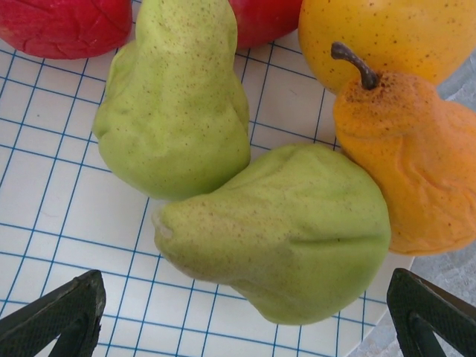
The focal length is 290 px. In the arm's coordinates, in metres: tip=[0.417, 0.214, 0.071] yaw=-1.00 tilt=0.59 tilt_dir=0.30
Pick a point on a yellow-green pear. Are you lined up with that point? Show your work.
Yellow-green pear: at (293, 233)
Where the gripper would land: (247, 285)
Gap right in the image ≈ 0.013 m
Gap up in the image ≈ 0.017 m
Image right, in the arm's axes = (cos(yaw), sin(yaw)) = (cos(-1.00), sin(-1.00)) = (0.540, -0.841)
Image up, in the arm's axes = (-sin(yaw), cos(yaw)) = (0.841, 0.540)
Move = gap right · image right + gap up · image up = 0.013 · (0.540, -0.841) + 0.017 · (0.841, 0.540) = (0.021, -0.002) m
New position = tip + move = (0.417, 0.214) + (0.021, -0.002) = (0.438, 0.212) m
Distance to move = √(0.021² + (-0.002)²) = 0.021 m
Lined up (within 0.02 m)? 0.021 ≥ 0.02, so no
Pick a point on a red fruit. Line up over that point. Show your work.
Red fruit: at (48, 29)
Where the gripper would land: (247, 285)
Gap right in the image ≈ -0.074 m
Gap up in the image ≈ 0.092 m
Image right, in the arm's axes = (cos(yaw), sin(yaw)) = (cos(-1.00), sin(-1.00)) = (0.540, -0.841)
Image up, in the arm's axes = (-sin(yaw), cos(yaw)) = (0.841, 0.540)
Move = gap right · image right + gap up · image up = -0.074 · (0.540, -0.841) + 0.092 · (0.841, 0.540) = (0.037, 0.112) m
New position = tip + move = (0.417, 0.214) + (0.037, 0.112) = (0.454, 0.326) m
Distance to move = √(0.037² + 0.112²) = 0.118 m
Lined up already (within 0.02 m)? 0.118 ≥ 0.02, so no
